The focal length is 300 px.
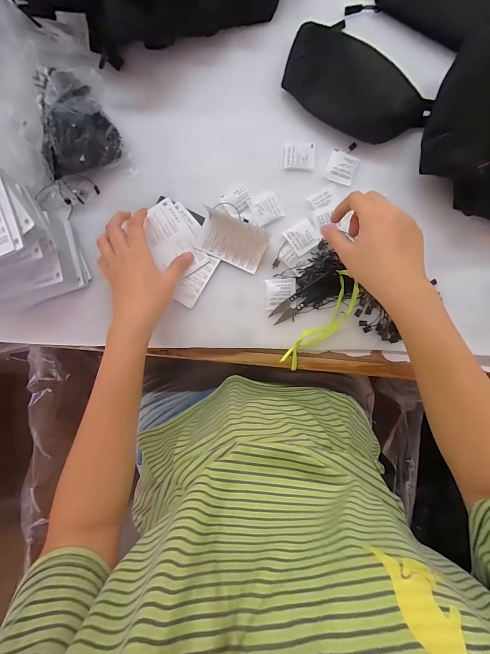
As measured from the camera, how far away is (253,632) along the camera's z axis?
177 mm

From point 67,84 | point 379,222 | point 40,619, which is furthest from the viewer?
point 67,84

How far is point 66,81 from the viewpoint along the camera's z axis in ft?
1.161

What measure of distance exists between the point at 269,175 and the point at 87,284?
0.287 meters

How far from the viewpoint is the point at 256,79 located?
411mm

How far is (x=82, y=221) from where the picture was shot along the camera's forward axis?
41.2 cm

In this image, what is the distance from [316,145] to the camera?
0.406 metres

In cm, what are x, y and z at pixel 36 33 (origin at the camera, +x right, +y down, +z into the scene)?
(-25.4, -35.7, 36.4)

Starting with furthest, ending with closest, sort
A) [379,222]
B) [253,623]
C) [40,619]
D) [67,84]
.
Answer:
1. [67,84]
2. [379,222]
3. [40,619]
4. [253,623]

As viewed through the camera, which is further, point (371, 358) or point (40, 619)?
point (371, 358)

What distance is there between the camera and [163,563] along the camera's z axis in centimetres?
21.1

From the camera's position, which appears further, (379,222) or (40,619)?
(379,222)

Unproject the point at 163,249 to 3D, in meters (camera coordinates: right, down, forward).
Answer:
(-0.110, -0.104, 0.403)

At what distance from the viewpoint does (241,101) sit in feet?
1.348

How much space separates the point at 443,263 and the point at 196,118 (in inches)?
15.47

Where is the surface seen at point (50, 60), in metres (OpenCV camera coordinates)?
(-0.239, -0.327, 0.368)

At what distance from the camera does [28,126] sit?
1.255 feet

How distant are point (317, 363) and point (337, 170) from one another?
10.28 inches

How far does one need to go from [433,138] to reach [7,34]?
19.92 inches

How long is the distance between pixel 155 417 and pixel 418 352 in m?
0.368

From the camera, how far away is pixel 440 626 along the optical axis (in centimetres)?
17.1

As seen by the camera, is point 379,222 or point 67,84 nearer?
point 379,222

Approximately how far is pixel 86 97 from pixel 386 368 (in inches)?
19.90
